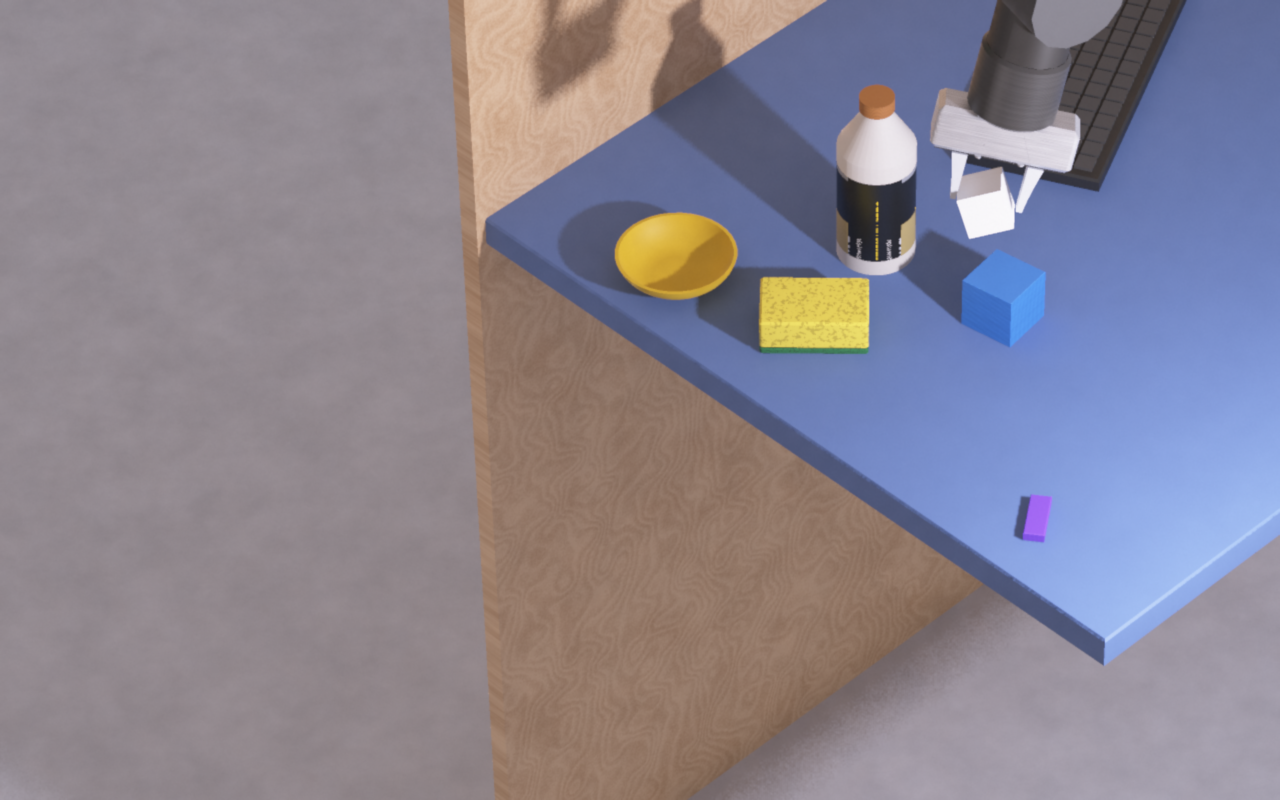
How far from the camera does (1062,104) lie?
4913 mm

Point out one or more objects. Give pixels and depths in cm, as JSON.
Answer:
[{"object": "cube", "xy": [1003, 298], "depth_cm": 468.1}, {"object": "sponge", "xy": [814, 315], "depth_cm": 469.3}]

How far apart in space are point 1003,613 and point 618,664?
1.814 feet

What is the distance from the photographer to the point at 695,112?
4.941 metres

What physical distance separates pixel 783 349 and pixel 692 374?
0.079m

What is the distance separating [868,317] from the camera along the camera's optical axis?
4.693 meters

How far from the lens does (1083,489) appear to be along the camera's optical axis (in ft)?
15.040

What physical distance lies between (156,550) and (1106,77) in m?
1.348

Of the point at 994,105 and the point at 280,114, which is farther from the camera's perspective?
the point at 280,114

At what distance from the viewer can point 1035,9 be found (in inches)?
169.29

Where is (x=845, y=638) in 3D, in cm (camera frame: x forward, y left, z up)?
(562.9, -20.4, -23.7)

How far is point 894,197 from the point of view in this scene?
4.725 meters

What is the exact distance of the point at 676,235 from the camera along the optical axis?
4.806m

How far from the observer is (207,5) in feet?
21.284

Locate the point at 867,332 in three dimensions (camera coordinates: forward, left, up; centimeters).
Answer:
(469.2, -18.8, 5.6)

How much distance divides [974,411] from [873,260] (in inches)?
7.40

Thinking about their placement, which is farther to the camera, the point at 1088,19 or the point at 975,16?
the point at 975,16

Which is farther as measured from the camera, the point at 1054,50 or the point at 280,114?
the point at 280,114
